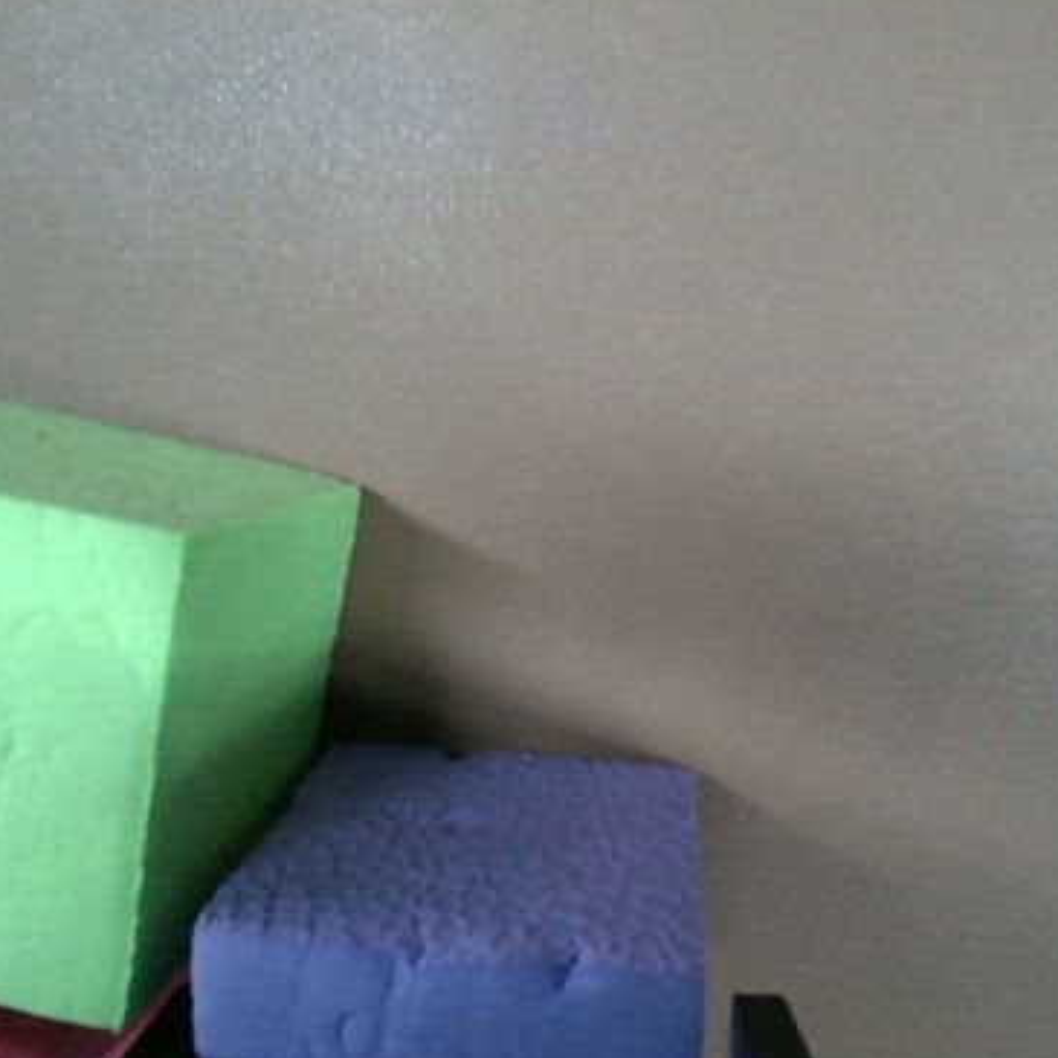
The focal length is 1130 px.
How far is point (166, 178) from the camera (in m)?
0.162
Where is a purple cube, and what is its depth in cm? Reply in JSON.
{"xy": [450, 1056], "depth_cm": 12.7}
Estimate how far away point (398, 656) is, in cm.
17.8
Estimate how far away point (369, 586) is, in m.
0.176
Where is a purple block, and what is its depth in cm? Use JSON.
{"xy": [456, 952], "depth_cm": 12.5}
